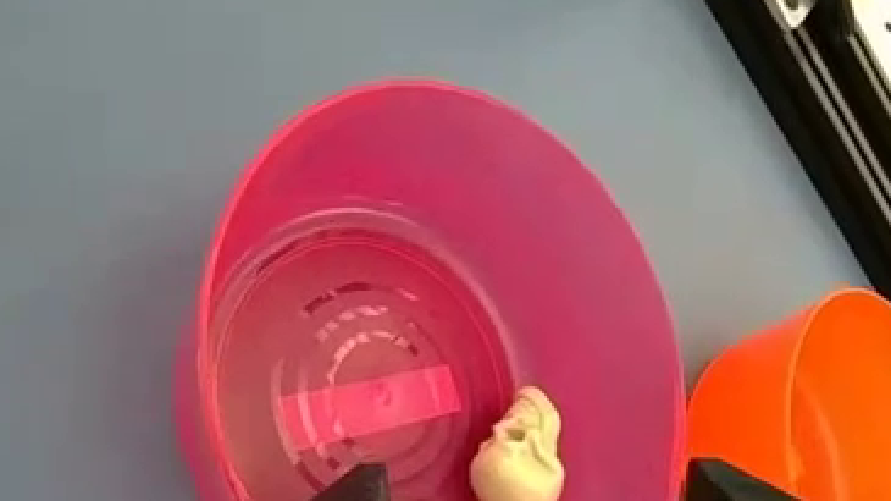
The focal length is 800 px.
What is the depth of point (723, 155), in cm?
31.4
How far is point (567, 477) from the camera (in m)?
0.203
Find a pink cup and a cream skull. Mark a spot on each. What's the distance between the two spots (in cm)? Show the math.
Pink cup: at (428, 277), depth ≈ 20.7 cm
Cream skull: at (516, 468), depth ≈ 19.2 cm
Offset in the image plane ≈ 5.2 cm
Depth offset = 20.7 − 19.2 = 1.5 cm
Straight-line distance = √(offset in the image plane² + depth offset²) = √(5.2² + 1.5²) = 5.4 cm
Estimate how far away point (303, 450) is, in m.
0.178
